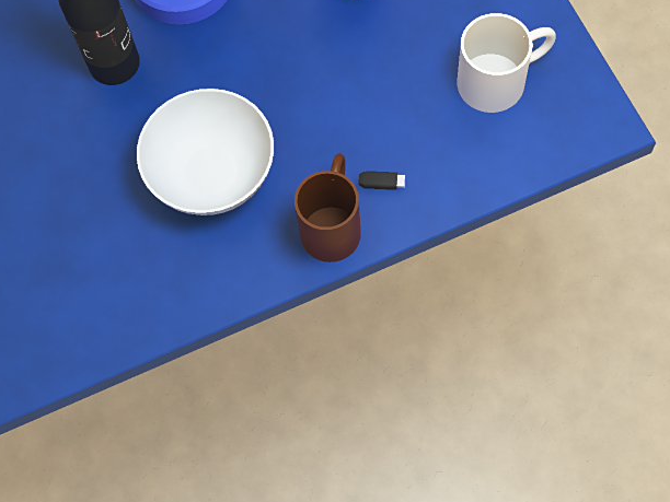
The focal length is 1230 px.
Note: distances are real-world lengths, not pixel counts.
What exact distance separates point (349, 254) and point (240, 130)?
0.618 ft

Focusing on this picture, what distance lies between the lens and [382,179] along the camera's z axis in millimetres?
1340

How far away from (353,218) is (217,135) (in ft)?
0.724

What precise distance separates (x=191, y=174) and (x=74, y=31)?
0.197 m

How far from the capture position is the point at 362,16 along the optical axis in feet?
4.690

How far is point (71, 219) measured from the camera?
1.350m

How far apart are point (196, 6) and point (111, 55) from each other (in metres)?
0.122

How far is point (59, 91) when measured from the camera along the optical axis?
1411 mm

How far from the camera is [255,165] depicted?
4.425 ft

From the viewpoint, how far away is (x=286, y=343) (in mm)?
2219

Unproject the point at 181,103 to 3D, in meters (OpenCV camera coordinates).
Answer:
(-0.169, -0.162, 1.345)

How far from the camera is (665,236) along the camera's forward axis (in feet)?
7.429

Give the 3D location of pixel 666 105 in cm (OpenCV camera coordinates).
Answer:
(63.5, -27.9, 236.3)

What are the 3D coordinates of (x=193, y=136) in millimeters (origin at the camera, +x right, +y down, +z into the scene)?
(-158, -128, 1370)

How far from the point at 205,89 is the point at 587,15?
51.59 inches

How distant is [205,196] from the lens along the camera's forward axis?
134.9cm

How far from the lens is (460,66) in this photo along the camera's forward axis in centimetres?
134.1
